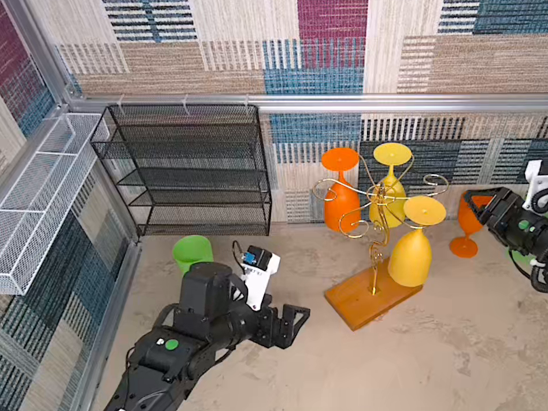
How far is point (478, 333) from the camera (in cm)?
101.9
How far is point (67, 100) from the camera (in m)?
0.927
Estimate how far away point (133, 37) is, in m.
0.861
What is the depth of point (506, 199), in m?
0.703
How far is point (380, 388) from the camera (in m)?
0.934
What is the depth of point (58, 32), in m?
0.857
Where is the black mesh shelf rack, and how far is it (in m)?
(182, 170), 1.130 m
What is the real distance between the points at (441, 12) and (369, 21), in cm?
13.9
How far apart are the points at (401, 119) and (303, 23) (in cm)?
31.6
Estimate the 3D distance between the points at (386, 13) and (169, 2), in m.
0.410
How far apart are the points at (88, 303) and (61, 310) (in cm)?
10.9
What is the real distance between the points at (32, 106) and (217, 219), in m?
0.502
